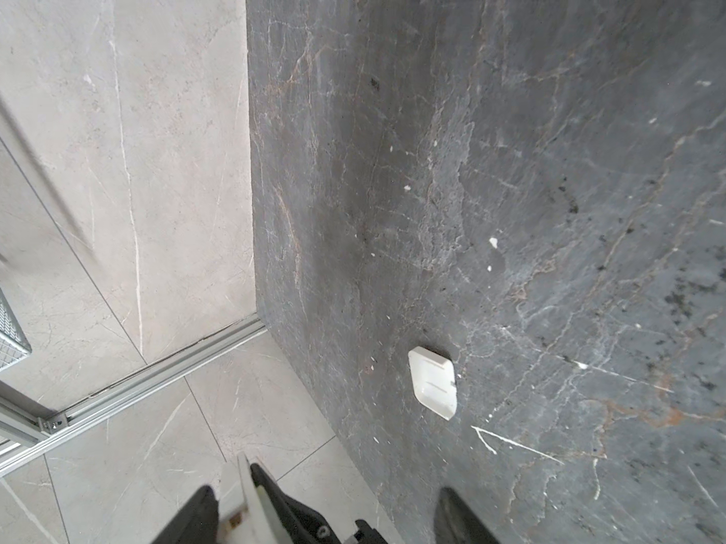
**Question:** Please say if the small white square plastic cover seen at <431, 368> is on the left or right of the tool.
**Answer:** right

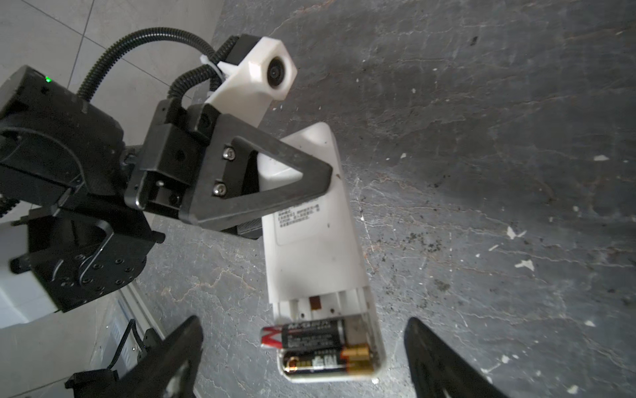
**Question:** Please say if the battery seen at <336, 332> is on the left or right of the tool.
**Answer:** right

